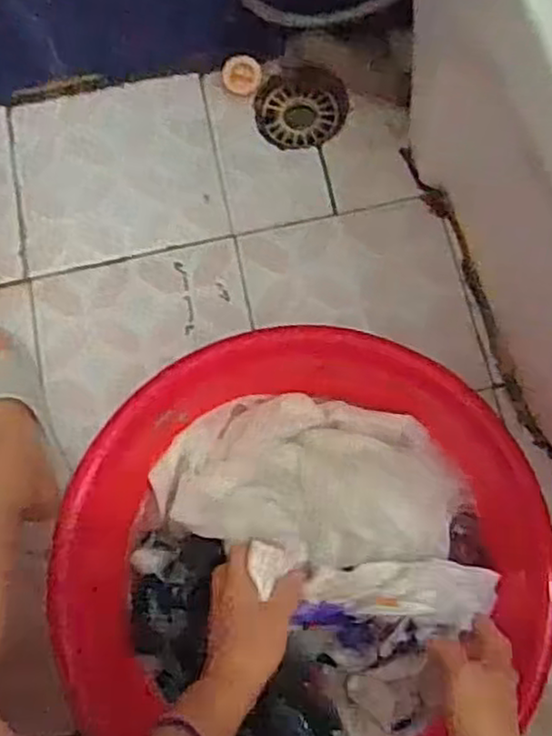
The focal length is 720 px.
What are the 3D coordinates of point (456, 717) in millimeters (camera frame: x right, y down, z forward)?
(117, 224, 456)

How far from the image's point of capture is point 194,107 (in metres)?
0.898

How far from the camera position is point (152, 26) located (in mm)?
884

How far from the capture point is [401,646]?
0.636 m

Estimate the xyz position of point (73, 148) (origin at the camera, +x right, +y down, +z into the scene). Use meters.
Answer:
(-0.248, -0.270, 0.903)

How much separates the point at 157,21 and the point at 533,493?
2.290 ft

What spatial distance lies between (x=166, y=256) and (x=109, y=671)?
1.482 ft

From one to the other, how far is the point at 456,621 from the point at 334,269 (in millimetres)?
395

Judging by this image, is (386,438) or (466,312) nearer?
(386,438)

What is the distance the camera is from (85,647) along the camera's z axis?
622 millimetres

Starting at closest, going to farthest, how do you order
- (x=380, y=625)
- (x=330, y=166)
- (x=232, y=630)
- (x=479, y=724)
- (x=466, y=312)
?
(x=479, y=724) → (x=232, y=630) → (x=380, y=625) → (x=466, y=312) → (x=330, y=166)

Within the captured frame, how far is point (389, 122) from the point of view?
888mm

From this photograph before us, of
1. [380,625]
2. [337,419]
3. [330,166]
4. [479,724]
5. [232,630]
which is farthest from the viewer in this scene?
[330,166]

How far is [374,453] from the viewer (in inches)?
26.41

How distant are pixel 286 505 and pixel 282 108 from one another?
505 mm

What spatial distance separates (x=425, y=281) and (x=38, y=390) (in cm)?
44.4

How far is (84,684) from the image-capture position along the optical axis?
620 millimetres

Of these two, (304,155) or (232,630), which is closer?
(232,630)

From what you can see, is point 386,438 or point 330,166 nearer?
point 386,438

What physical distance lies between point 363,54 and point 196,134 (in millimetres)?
239

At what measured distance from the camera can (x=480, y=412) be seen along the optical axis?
24.01 inches

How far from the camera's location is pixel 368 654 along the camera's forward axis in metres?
0.641

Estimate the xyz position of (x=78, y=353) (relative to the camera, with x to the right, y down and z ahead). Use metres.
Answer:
(-0.221, -0.016, 0.830)
